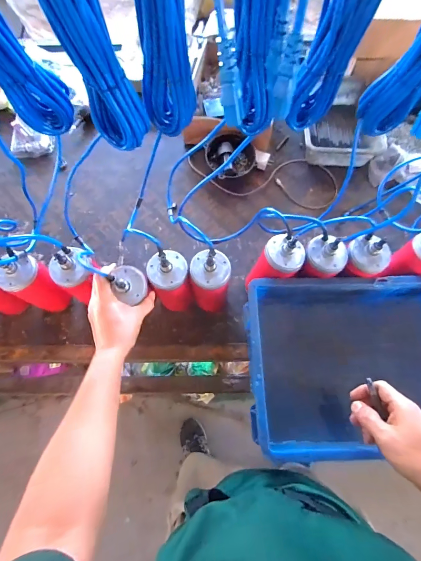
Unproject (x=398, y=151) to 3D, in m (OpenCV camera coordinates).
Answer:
(0.466, -0.319, 0.753)

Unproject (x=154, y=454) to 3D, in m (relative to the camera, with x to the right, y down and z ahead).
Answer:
(-0.233, 0.725, 1.263)

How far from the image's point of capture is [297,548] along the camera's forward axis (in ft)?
1.027

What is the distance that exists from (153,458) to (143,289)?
1.031 meters

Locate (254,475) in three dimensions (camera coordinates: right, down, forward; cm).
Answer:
(7.3, 32.3, 50.3)

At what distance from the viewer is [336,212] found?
2.562 ft

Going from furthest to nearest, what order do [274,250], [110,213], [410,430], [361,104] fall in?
[110,213] → [274,250] → [361,104] → [410,430]

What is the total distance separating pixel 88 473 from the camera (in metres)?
0.378

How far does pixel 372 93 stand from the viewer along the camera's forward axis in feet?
1.360

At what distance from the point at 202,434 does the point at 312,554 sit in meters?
1.032

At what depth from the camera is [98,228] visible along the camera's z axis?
77.0 cm

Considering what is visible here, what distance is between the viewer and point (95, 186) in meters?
0.819

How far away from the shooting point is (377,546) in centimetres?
33.6

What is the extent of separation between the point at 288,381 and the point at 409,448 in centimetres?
42.5

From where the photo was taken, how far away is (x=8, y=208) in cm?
78.5

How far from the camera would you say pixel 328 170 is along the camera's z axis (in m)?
0.808

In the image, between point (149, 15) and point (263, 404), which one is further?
point (263, 404)

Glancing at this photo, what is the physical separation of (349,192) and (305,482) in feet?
2.179

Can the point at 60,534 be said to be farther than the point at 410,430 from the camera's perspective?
No

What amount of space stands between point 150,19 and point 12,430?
1894 mm

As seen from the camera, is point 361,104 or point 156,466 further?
point 156,466

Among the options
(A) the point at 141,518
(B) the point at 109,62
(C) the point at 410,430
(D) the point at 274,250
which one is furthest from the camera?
(A) the point at 141,518

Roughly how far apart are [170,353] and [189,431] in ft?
2.556
